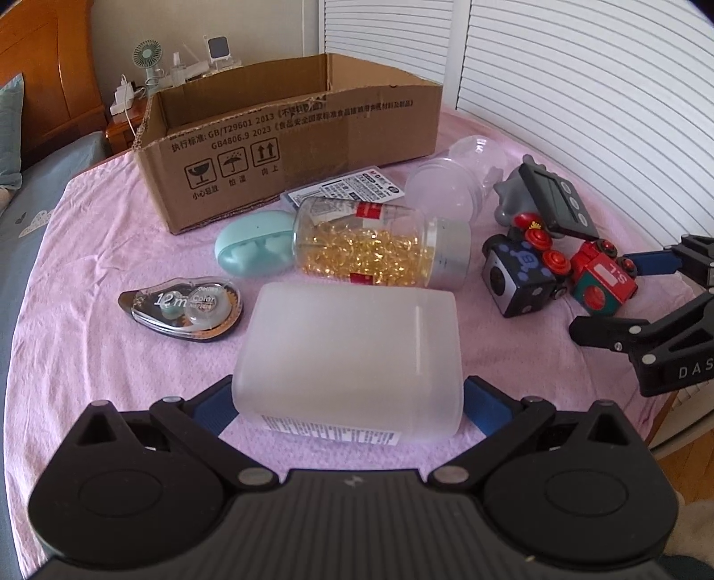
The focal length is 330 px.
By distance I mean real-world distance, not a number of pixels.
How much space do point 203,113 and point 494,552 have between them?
48.2 cm

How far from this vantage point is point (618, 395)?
141 mm

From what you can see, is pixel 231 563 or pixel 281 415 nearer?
pixel 231 563

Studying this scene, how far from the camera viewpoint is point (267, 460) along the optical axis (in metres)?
0.13

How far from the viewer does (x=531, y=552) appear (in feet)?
0.12

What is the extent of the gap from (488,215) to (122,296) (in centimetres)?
26.9

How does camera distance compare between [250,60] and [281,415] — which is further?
[250,60]

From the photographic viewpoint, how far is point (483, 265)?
0.673 ft

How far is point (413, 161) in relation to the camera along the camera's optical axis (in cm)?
29.2

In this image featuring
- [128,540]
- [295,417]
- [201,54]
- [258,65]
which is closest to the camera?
[128,540]

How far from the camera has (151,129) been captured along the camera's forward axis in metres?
0.23

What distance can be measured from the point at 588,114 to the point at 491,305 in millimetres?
462

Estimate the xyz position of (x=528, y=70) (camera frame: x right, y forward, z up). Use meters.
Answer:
(0.310, 0.426, 0.408)

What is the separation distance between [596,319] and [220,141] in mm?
257

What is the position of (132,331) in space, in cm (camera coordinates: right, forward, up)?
(-13.4, 16.9, -1.9)

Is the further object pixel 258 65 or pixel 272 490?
pixel 258 65

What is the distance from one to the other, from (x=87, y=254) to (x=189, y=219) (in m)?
0.11

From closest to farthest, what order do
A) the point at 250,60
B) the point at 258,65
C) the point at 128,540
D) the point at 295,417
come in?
the point at 128,540, the point at 295,417, the point at 258,65, the point at 250,60

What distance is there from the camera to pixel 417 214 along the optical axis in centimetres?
16.8

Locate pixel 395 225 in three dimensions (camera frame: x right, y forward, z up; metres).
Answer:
(0.021, 0.162, 0.037)

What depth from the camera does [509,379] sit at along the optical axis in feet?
0.50

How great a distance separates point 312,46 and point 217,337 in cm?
135.7

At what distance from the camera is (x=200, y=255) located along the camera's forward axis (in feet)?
0.68
